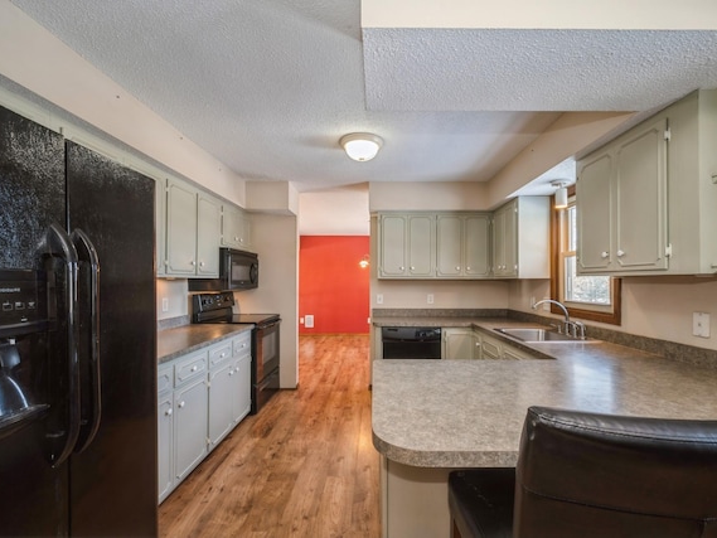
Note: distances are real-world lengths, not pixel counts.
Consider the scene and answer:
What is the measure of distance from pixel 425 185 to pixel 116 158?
2.78 m

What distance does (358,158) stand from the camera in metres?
2.54

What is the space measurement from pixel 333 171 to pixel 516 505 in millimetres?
3125

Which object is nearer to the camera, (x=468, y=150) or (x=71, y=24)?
(x=71, y=24)

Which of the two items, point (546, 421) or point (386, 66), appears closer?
point (546, 421)

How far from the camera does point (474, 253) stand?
3.62 m

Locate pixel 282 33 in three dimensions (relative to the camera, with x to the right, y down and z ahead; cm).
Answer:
(-32, -102, 144)

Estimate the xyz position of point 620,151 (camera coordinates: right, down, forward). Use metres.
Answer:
(1.36, -0.61, 1.64)

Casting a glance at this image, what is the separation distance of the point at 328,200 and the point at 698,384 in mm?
4058

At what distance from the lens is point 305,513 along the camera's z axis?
1.92m

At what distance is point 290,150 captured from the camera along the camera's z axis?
2.76m

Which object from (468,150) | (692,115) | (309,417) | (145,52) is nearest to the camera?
(692,115)

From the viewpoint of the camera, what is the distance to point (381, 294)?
3899mm

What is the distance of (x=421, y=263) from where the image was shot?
366 cm

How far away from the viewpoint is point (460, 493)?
0.98m

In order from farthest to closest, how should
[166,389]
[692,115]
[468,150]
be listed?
[468,150]
[166,389]
[692,115]

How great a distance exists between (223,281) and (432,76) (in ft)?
8.47

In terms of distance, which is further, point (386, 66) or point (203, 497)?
point (203, 497)

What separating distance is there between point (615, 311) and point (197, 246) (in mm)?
3174

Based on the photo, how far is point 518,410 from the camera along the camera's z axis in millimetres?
1043

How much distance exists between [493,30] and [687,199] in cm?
107

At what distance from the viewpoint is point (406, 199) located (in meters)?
3.69

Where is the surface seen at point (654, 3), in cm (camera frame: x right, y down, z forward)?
(94, -84, 100)
